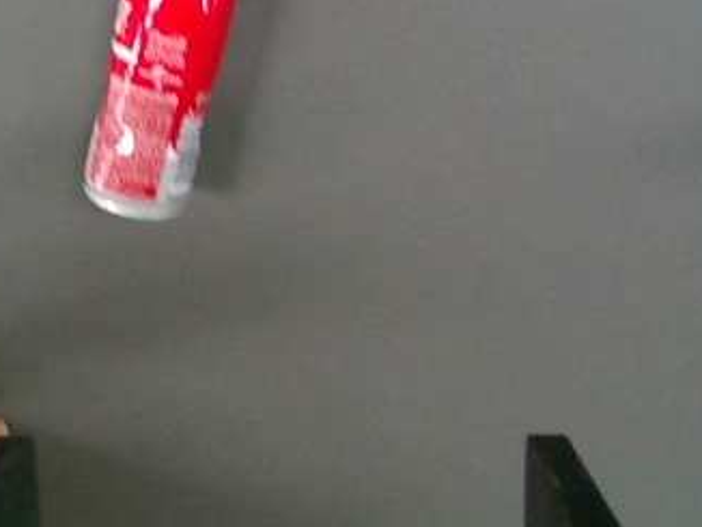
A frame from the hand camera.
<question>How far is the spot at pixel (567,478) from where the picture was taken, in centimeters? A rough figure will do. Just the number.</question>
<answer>13</answer>
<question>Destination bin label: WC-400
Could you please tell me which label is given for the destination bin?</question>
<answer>The destination bin label is WC-400.</answer>
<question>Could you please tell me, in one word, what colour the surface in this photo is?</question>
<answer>Grey</answer>
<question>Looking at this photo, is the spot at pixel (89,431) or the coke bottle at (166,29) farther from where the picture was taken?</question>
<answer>spot at pixel (89,431)</answer>
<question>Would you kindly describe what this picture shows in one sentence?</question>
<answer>A red and silver cylindrical container with pale printed text lies on a plain grey surface, partly cut off by the top edge, with dark gripper parts visible at the bottom corners.</answer>
